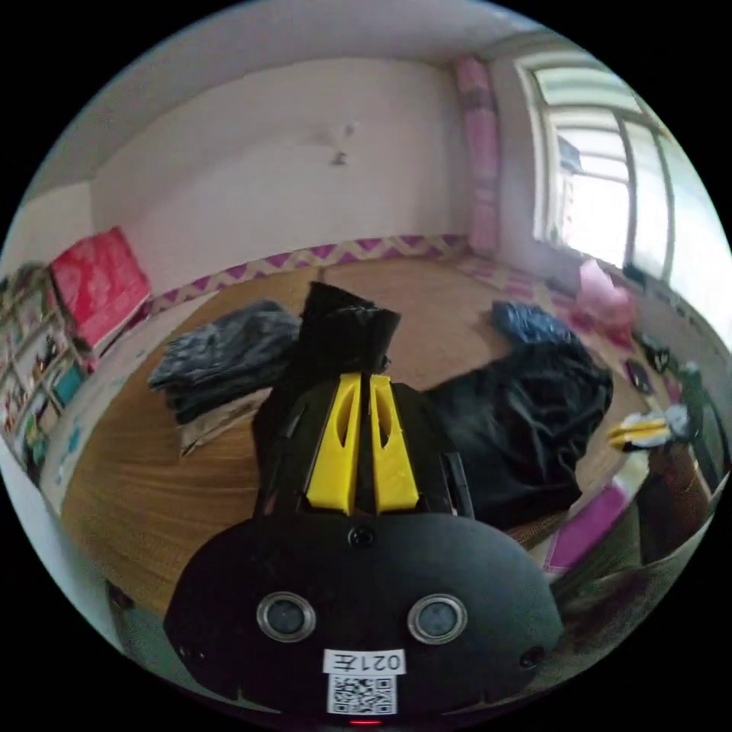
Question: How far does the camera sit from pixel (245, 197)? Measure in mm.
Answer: 1275 millimeters

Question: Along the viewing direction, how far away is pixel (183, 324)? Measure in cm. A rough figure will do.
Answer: 112 centimeters

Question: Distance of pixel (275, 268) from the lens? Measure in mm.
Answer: 1771 millimeters

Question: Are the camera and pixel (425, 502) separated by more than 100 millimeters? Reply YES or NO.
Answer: NO

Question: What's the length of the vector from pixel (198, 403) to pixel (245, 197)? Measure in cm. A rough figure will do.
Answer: 191 centimeters

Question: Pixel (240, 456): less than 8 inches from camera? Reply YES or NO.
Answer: NO

